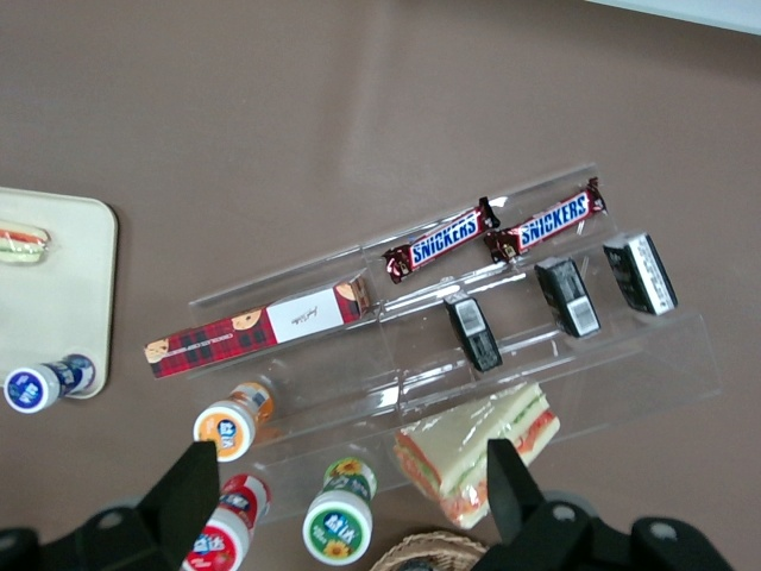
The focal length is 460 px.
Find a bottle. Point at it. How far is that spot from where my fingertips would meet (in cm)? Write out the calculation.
Where the fingertips would meet: pixel (356, 443), depth ~ 15.5 cm
Bottle: pixel (337, 529), depth ~ 36.3 cm
Forward = object depth - fingertip depth = 36.3 - 15.5 = 20.8 cm
Right of the fingertips ~ -2.9 cm
Down from the fingertips ~ 14.1 cm
Distance = sqrt(forward**2 + right**2 + down**2) = sqrt(20.8**2 + (-2.9)**2 + 14.1**2) = 25.3 cm
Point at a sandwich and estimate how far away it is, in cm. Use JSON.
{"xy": [440, 451], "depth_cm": 36.0}
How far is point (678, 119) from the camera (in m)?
0.538
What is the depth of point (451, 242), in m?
0.520
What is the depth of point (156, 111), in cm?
58.2
